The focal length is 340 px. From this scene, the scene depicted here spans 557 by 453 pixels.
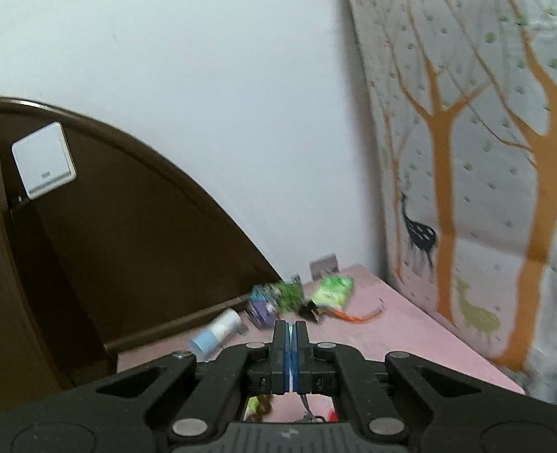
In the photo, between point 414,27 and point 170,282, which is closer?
point 414,27

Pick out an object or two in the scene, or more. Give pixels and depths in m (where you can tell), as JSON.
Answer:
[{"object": "pink tabletop", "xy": [417, 348]}, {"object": "green patterned packet", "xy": [285, 295], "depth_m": 0.504}, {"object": "orange cord", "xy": [359, 316]}, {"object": "white-and-blue tube", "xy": [216, 334], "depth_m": 0.461}, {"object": "white wall switch", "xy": [44, 166], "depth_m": 0.368}, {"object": "purple packet", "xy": [263, 310], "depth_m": 0.469}]

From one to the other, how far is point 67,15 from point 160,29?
0.488 ft

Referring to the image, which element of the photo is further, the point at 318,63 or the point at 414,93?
the point at 318,63

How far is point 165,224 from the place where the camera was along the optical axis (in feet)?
1.509

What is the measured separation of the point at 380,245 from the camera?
62.7cm

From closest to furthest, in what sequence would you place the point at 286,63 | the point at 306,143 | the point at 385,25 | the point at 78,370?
the point at 385,25
the point at 78,370
the point at 286,63
the point at 306,143

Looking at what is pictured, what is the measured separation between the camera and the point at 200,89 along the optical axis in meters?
0.442

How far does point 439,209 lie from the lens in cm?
34.9

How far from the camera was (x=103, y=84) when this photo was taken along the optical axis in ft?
1.284

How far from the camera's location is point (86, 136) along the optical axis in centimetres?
38.6

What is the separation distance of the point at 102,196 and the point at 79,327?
0.194m

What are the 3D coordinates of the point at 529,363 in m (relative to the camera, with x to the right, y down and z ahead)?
(0.282, 0.150, 0.276)

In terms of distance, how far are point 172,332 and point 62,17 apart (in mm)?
522

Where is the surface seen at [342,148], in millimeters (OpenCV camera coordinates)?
(106, -130, 542)

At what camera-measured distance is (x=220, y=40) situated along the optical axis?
1.401 ft

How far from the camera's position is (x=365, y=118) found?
0.538m

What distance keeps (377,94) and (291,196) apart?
21.0 cm
